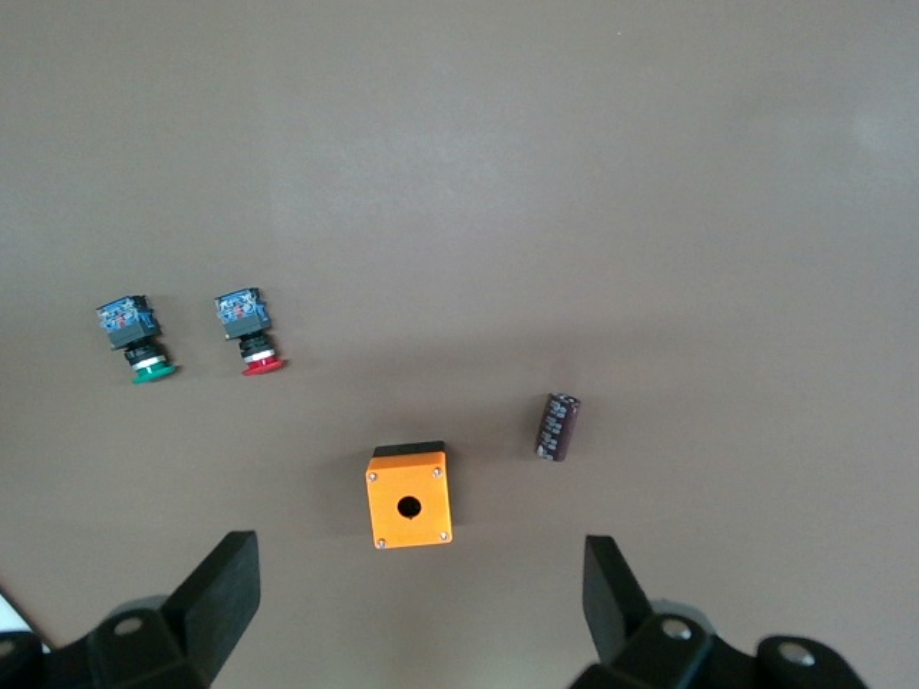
How wide is the orange box from the gripper's point of view?
(A) 0.008 m
(B) 0.016 m
(C) 0.034 m
(D) 0.072 m
Answer:
D
How far does the orange box lie from the point of view of this shot?
(A) 0.502 m
(B) 0.727 m
(C) 1.054 m
(D) 1.527 m
Answer:
A
